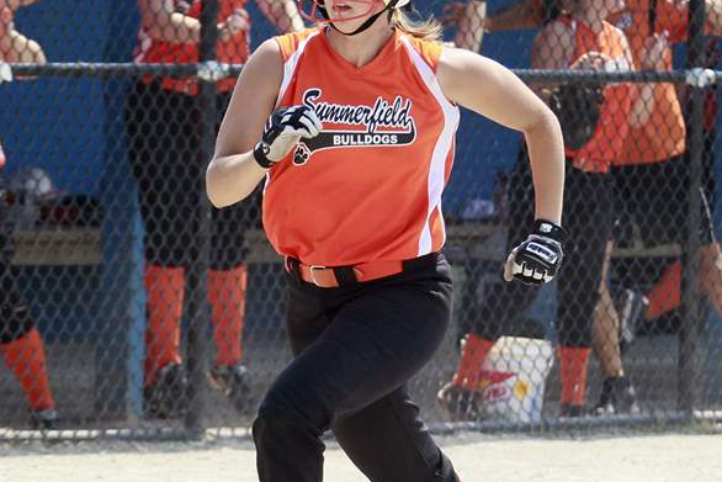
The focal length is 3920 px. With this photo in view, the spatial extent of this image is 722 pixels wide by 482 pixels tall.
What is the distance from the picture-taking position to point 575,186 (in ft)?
61.0

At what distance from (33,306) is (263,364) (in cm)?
144

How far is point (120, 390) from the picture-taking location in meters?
18.9

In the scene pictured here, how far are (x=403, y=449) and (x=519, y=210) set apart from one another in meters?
9.88

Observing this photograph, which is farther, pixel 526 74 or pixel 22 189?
pixel 22 189

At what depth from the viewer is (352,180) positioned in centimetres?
942

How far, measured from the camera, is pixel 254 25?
81.3 feet

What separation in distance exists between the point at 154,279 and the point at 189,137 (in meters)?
0.68

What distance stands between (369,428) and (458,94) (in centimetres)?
88

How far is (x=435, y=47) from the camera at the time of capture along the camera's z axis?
980 cm

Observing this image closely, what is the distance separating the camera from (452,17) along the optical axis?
18.4 metres

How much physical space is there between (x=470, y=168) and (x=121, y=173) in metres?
7.03

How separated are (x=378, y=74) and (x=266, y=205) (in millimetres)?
422

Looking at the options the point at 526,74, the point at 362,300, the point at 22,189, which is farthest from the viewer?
the point at 22,189

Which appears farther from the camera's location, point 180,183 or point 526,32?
point 526,32

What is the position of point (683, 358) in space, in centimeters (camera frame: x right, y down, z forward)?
(154, 56, 1865)

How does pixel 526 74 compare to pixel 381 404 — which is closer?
pixel 381 404

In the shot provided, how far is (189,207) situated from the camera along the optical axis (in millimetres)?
17418

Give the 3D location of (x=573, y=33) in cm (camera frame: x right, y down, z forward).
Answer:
(102, -99, 1878)

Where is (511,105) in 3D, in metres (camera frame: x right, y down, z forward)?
(0.38, -0.34, 9.77)

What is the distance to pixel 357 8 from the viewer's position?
939 cm

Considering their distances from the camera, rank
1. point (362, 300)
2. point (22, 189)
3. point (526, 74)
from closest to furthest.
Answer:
point (362, 300), point (526, 74), point (22, 189)

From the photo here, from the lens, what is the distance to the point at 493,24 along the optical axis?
19380 mm
